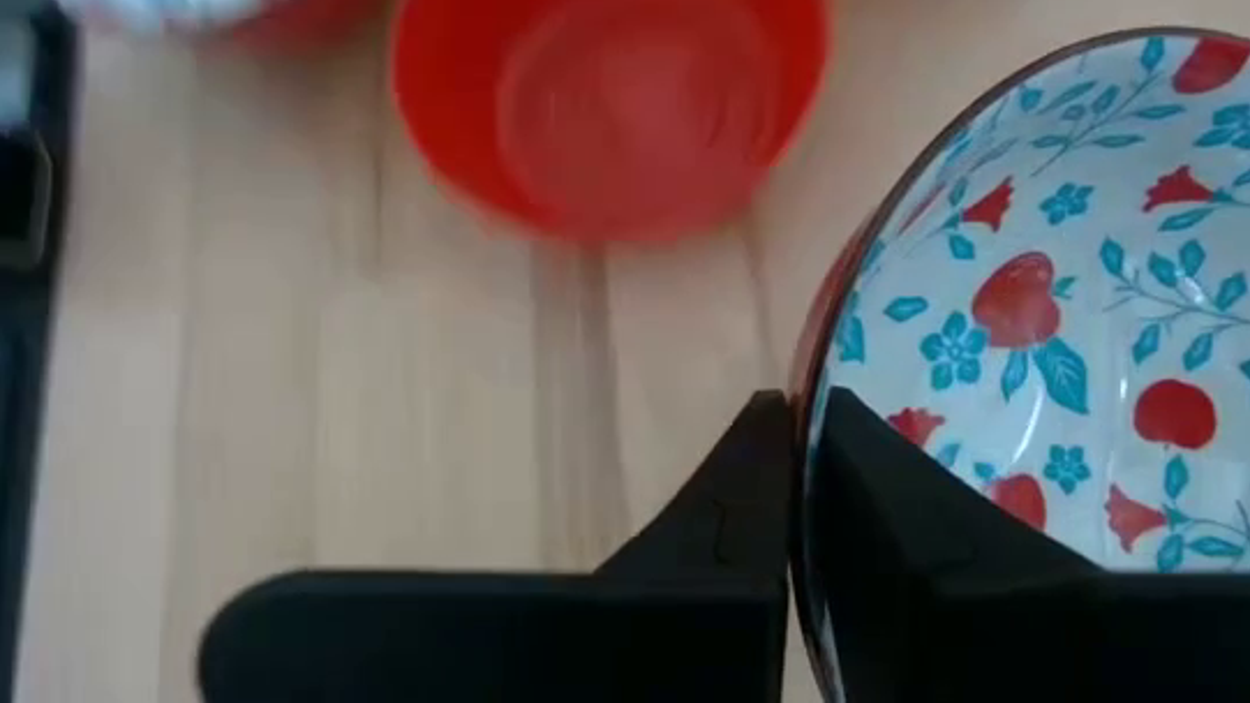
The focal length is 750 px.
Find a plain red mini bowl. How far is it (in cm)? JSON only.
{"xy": [608, 63], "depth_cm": 24.3}
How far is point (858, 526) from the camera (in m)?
0.07
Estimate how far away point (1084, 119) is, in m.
0.13
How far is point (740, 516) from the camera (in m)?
0.07
